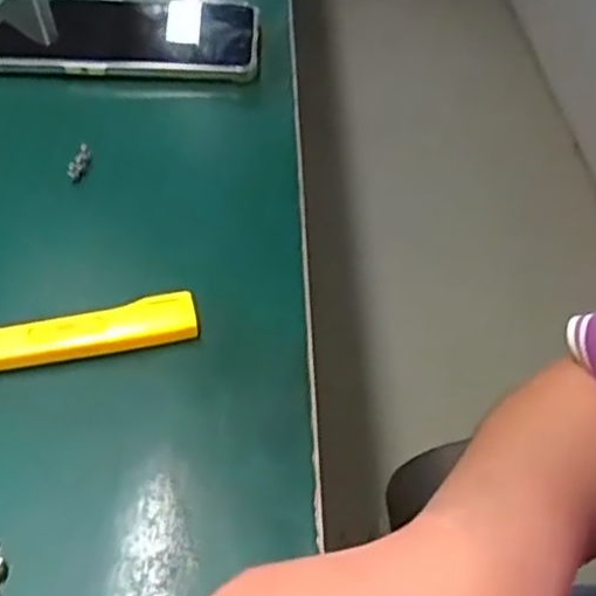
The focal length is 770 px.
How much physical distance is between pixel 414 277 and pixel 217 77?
1.471 meters

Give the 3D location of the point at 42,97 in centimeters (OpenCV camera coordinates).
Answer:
(-15.5, -12.2, 46.7)

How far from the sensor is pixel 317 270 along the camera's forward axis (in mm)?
1751

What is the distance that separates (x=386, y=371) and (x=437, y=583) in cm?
170.3

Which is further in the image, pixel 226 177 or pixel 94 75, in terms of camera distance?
pixel 226 177

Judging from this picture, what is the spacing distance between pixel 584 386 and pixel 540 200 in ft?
5.036

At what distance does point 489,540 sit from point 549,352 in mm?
1778

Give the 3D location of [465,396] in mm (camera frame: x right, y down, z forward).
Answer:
(425, 249, 1964)

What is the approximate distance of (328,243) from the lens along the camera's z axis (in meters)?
1.756

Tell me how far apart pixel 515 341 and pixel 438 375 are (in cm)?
21.0

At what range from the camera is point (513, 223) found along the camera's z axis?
183.7cm

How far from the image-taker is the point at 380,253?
1.842 m

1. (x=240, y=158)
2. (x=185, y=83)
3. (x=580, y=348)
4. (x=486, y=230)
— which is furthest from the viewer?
(x=486, y=230)

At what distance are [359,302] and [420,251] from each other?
7.63 inches

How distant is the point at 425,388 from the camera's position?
1966 millimetres

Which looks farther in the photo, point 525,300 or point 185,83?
point 525,300

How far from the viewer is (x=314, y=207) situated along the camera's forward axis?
1.720 meters

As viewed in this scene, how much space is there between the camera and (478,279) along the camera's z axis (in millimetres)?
1926

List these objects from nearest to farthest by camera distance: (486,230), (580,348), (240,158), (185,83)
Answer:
1. (580,348)
2. (185,83)
3. (240,158)
4. (486,230)

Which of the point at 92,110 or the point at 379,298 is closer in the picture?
the point at 92,110

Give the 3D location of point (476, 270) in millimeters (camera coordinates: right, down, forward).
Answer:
(442, -69, 1911)

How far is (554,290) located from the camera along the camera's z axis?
1893 millimetres

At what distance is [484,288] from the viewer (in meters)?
1.942
